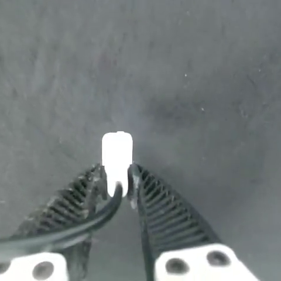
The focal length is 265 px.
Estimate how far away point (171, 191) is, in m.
0.11
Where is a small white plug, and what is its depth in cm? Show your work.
Position in the image: (117, 153)
Opposite edges: (102, 163), (131, 164)
Apparent size = √((131 - 102)² + (164 - 163)²) = 29 px
Real size ≈ 1.5 cm
Depth = focal length · real size / apparent size = 265 · 1.5 / 29 = 13.7 cm
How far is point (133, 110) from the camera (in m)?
0.17
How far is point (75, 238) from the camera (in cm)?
8.4
